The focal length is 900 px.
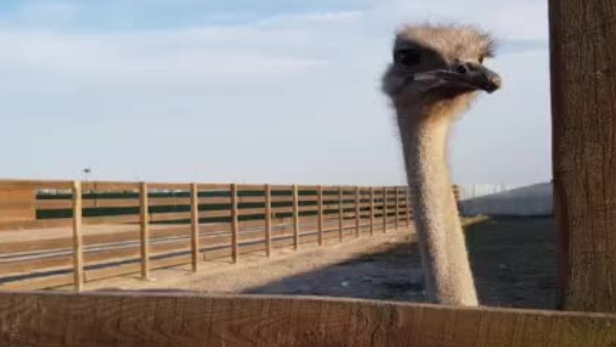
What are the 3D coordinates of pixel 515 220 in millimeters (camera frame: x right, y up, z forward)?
(7979, -1800, 34987)

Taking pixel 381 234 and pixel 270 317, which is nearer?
pixel 270 317

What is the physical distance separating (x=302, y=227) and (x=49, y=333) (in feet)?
58.4

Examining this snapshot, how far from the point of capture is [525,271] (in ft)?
38.8

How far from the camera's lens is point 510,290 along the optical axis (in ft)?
31.7

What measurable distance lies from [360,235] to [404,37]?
790 inches

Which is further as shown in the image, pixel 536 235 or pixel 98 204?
pixel 536 235

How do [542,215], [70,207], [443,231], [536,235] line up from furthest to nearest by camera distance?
[542,215], [536,235], [70,207], [443,231]

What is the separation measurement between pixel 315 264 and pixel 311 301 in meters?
12.4

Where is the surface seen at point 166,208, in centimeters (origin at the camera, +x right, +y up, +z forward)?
(-235, -58, 1492)

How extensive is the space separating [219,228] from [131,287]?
4.64 meters

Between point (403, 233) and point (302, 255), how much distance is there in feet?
35.7

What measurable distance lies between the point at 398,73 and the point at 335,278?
29.3ft

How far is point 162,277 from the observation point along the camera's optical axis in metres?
11.5

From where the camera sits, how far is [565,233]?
1.45 metres

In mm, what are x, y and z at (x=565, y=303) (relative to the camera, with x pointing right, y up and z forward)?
(410, -207, 1445)

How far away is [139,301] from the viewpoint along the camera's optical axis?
62.6 inches

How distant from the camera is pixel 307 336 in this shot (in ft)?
4.89

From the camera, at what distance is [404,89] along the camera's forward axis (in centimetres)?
264

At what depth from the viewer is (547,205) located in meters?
39.2

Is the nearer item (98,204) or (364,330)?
(364,330)

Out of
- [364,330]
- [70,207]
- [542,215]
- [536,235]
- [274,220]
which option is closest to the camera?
[364,330]

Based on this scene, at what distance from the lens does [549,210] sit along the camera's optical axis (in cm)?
3916
